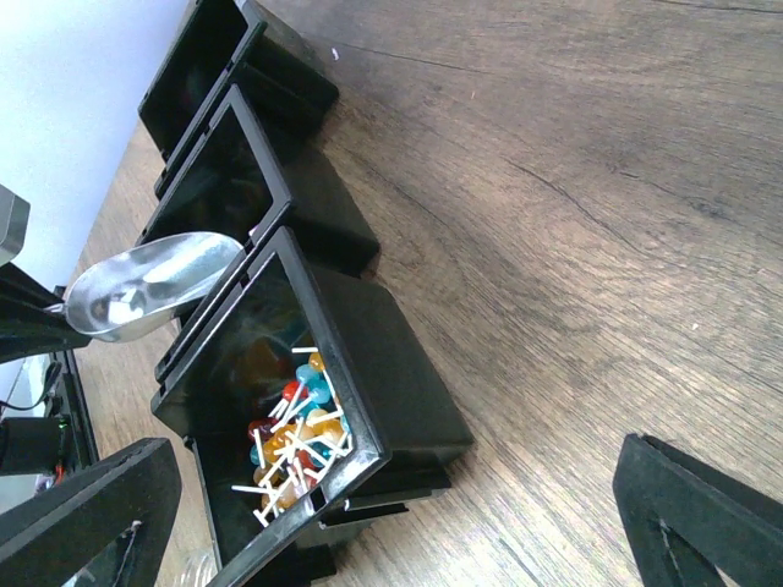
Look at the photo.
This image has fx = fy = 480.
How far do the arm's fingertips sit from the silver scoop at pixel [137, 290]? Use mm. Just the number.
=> 289
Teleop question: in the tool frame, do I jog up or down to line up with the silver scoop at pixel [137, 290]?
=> down
